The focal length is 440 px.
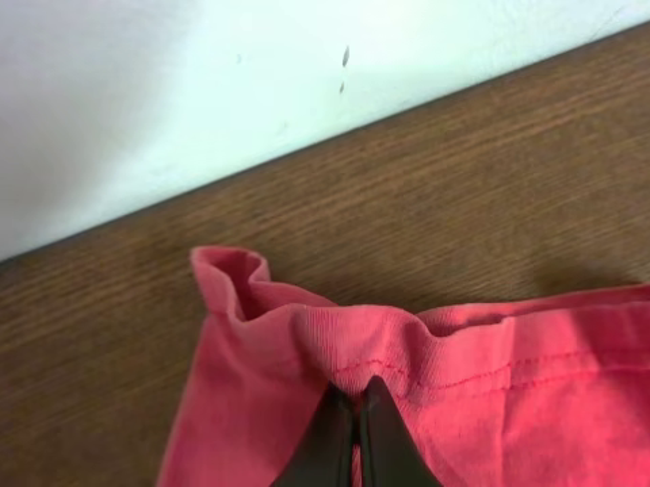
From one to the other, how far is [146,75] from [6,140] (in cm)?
3.7

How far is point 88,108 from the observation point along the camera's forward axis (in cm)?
10.7

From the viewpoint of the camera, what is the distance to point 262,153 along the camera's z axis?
0.148 m

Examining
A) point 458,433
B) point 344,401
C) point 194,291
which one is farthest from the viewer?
point 194,291

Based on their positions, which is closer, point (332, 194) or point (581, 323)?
point (581, 323)

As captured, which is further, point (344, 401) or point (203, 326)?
point (203, 326)

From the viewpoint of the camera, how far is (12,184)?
0.123m

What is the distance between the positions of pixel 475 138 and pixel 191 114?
8.9cm

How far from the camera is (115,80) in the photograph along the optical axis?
102 mm

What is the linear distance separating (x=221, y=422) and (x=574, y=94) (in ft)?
0.504

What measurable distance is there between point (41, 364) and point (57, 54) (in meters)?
0.097

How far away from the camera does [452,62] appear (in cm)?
13.5

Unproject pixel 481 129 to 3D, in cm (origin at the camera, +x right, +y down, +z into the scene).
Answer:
(5.3, -3.8, 14.4)

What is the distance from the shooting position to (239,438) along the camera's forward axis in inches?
4.88

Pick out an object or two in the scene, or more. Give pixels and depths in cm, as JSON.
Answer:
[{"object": "white wall", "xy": [130, 94], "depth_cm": 10.7}]

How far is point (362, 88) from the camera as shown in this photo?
0.437 feet

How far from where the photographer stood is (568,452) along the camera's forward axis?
11.2 cm

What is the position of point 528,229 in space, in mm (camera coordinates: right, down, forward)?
(63, -4, 132)
